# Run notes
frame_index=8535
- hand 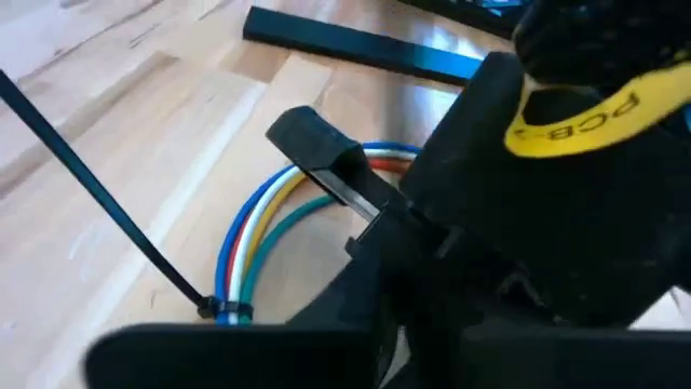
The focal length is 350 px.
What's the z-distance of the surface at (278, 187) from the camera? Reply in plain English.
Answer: Roughly 19.7 cm.
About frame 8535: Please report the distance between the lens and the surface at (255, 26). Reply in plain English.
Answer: 31.0 cm.
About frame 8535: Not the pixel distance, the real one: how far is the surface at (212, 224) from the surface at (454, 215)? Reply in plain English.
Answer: 13.7 cm or so.
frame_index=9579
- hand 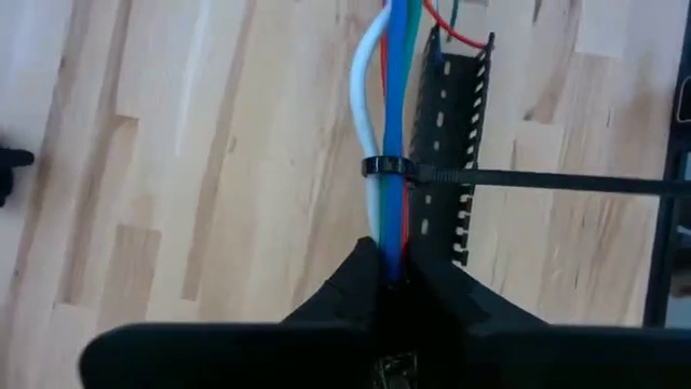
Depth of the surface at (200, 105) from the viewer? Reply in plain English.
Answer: Its depth is about 32.6 cm.
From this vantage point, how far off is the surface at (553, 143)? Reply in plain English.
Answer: It's 32.9 cm away.
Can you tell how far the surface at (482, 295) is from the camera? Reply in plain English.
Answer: Depth: 6.9 cm.
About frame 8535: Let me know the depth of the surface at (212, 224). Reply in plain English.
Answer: 18.3 cm from the camera.
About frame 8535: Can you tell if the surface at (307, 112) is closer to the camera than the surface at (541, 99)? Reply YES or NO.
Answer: NO
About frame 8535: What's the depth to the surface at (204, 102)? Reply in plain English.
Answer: Looks like 24.3 cm.
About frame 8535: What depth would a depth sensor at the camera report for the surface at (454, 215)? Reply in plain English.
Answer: Roughly 8.8 cm.
